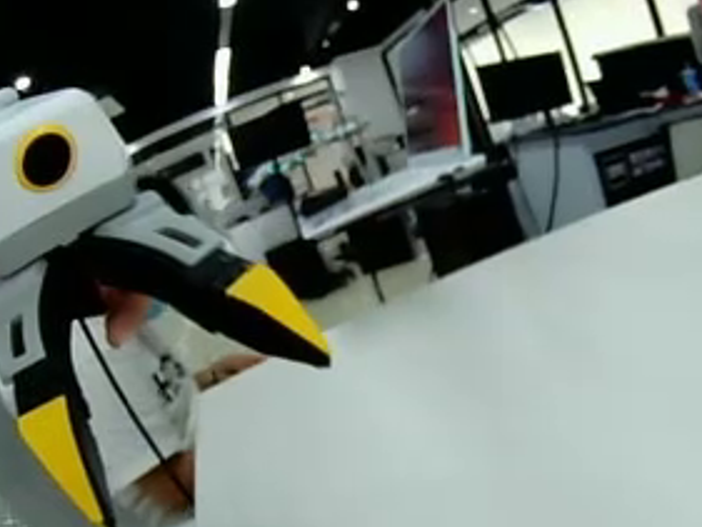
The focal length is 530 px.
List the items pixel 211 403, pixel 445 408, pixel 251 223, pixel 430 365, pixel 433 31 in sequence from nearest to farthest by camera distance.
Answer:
pixel 445 408 < pixel 430 365 < pixel 211 403 < pixel 433 31 < pixel 251 223

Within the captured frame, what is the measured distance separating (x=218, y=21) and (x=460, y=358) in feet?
13.740

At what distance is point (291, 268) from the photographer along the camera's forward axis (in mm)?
3709

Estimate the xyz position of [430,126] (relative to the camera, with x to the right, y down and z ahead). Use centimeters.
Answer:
(12.0, -22.1, 81.8)

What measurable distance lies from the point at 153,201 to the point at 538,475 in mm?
235

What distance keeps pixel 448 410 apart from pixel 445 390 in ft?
0.095

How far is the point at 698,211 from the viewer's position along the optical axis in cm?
55.0

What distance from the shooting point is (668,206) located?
60.7 cm

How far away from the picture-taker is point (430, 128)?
820mm

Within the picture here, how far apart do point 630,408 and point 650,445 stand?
38mm

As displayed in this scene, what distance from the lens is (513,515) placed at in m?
0.220

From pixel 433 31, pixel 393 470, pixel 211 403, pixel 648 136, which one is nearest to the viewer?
pixel 393 470

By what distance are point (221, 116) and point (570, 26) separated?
3.370 meters

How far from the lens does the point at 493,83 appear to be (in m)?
2.470

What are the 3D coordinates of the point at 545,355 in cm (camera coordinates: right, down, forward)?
(14.1, 6.6, 35.9)

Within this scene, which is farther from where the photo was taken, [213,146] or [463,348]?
[213,146]

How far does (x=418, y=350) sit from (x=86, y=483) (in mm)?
348

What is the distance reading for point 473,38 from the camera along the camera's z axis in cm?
449.1

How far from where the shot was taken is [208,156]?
5.050m

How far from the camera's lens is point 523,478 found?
0.799 feet

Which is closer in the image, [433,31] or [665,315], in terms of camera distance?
[665,315]

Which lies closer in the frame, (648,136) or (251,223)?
(648,136)

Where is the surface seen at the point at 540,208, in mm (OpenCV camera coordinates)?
(750, -235, 2016)
